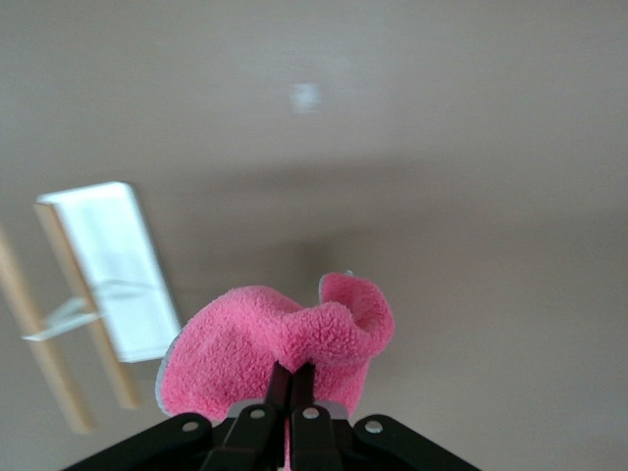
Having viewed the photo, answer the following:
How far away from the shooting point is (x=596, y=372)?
53.6 cm

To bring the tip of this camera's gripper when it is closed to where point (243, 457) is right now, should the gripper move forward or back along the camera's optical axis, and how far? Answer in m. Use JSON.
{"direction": "back", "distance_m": 0.075}

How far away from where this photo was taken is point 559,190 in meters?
0.452

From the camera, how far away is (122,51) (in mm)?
403

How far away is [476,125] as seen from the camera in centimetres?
42.7

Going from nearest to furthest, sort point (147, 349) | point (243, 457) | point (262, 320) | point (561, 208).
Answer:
1. point (243, 457)
2. point (262, 320)
3. point (561, 208)
4. point (147, 349)

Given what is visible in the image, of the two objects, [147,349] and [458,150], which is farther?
[147,349]

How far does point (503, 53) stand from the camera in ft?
1.325

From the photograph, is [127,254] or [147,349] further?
[147,349]

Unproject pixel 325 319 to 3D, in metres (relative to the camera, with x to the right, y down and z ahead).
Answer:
(0.003, 0.032, 0.154)

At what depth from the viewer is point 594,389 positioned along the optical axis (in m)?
0.546

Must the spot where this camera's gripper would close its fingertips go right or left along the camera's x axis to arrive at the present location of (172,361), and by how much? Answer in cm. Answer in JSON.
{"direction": "left", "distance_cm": 5.2}

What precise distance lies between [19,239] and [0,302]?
9.8cm

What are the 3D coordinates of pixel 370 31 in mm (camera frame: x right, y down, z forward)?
(56, -218, 397)

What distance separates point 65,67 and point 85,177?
0.390 feet

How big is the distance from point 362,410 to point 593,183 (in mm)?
426

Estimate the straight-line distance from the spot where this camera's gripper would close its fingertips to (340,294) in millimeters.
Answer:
45

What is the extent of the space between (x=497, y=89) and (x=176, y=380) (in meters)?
0.427

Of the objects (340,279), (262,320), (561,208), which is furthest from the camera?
(561,208)

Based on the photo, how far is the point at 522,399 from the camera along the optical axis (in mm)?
551

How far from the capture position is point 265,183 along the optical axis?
1.473ft

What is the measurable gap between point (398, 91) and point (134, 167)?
1.029 ft

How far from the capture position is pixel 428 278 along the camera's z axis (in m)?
0.488

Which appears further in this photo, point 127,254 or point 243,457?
point 127,254

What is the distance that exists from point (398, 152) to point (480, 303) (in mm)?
230

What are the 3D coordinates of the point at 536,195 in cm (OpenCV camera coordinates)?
(26.3, -5.3, 45.4)

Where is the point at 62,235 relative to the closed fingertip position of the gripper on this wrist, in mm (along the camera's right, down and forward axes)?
(-235, -67, 199)
